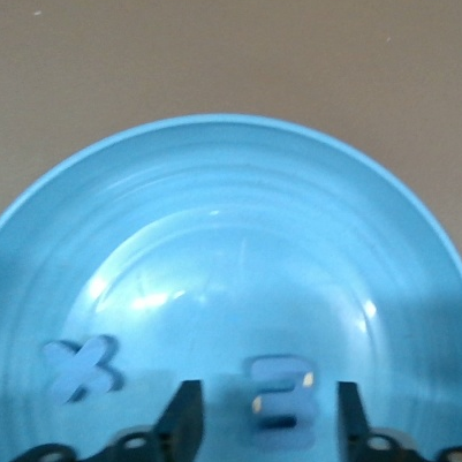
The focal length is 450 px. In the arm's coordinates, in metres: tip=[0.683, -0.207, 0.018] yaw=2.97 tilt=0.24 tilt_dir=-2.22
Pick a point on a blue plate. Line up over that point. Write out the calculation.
Blue plate: at (213, 202)
Spot straight below the gripper: (267, 414)
Offset right in the image ≈ -0.020 m
Offset up in the image ≈ 0.085 m
Image right, in the arm's axes = (cos(yaw), sin(yaw)) = (cos(2.97), sin(2.97)) = (-0.985, 0.171)
Image up, in the arm's axes = (-sin(yaw), cos(yaw)) = (-0.171, -0.985)
Move = offset right · image right + offset up · image up = -0.020 · (-0.985, 0.171) + 0.085 · (-0.171, -0.985) = (0.005, -0.087) m
Target = tip + move = (0.683, -0.207) + (0.005, -0.087) = (0.688, -0.294) m
Distance to move = √(0.005² + (-0.087)²) = 0.087 m
Lined up already (within 0.02 m)? 0.087 ≥ 0.02, so no
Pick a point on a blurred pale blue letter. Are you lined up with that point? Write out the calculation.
Blurred pale blue letter: at (282, 401)
Spot straight below the gripper: (267, 414)
Offset right in the image ≈ 0.006 m
Offset up in the image ≈ 0.004 m
Image right, in the arm's axes = (cos(yaw), sin(yaw)) = (cos(2.97), sin(2.97)) = (-0.985, 0.171)
Image up, in the arm's axes = (-sin(yaw), cos(yaw)) = (-0.171, -0.985)
Move = offset right · image right + offset up · image up = 0.006 · (-0.985, 0.171) + 0.004 · (-0.171, -0.985) = (-0.007, -0.003) m
Target = tip + move = (0.683, -0.207) + (-0.007, -0.003) = (0.676, -0.210) m
Distance to move = √((-0.007)² + (-0.003)²) = 0.008 m
Lined up (within 0.02 m)? 0.008 < 0.02, so yes
